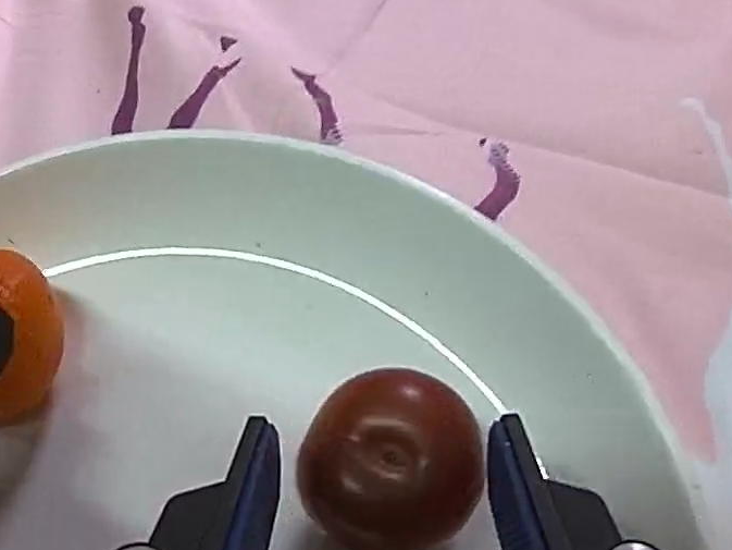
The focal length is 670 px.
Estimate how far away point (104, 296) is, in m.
0.178
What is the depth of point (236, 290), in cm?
17.8
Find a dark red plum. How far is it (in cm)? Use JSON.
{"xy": [393, 478], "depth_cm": 11.2}
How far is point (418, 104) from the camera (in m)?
0.241
